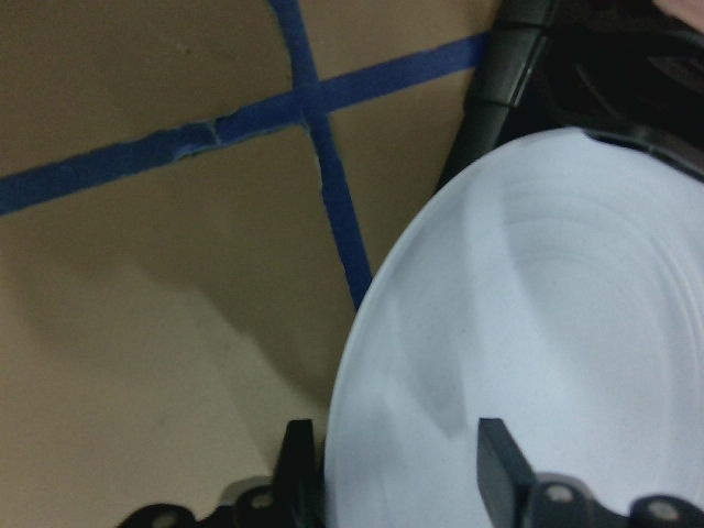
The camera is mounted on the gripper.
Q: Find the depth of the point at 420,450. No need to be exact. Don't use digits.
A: Eighteen centimetres.
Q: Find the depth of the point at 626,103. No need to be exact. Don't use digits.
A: Fifteen centimetres.
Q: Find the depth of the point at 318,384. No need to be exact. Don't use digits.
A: Twenty centimetres.
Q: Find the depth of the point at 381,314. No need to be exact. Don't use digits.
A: Sixteen centimetres.
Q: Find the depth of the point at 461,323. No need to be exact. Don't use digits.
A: Eighteen centimetres.
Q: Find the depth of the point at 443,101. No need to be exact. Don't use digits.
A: Seventeen centimetres.
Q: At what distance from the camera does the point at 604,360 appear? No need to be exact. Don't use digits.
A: Twenty-one centimetres.
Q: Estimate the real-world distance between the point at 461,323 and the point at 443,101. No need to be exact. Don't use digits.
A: Eight centimetres.
